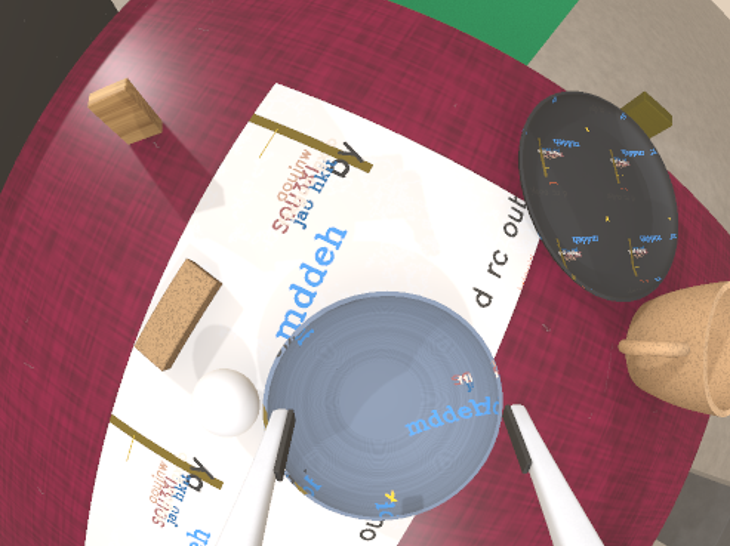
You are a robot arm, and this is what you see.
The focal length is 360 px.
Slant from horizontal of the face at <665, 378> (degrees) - 86°
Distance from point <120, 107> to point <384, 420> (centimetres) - 26.0 cm
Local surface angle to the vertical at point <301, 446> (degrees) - 48°
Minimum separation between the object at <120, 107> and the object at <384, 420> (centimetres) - 17.5 cm
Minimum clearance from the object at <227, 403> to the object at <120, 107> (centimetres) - 17.2 cm
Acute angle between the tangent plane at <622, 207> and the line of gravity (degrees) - 90°
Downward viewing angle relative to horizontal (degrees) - 82°
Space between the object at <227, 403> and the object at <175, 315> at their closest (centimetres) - 2.5 cm
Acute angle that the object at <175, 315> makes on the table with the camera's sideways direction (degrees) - 56°
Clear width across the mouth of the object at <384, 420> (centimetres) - 12.6 cm
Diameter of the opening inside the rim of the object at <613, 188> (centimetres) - 16.9 cm
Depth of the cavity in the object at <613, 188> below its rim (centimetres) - 1.4 cm
